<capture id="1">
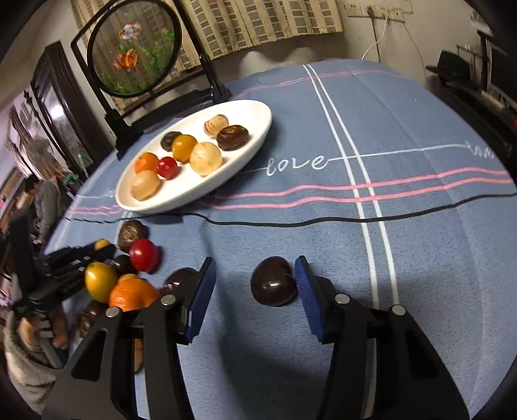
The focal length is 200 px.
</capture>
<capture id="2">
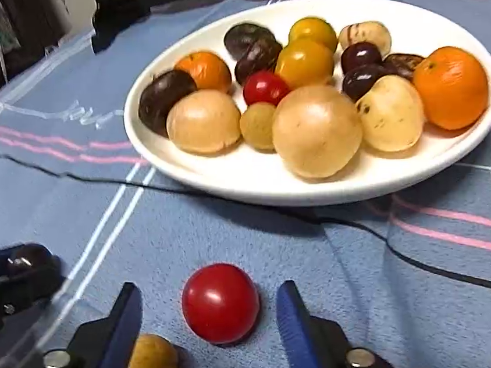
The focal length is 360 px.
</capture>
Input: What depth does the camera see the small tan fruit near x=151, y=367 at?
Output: 0.124 m
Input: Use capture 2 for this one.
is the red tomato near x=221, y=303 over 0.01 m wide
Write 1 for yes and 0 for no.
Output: 1
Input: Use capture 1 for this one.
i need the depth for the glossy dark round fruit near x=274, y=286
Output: 0.111 m
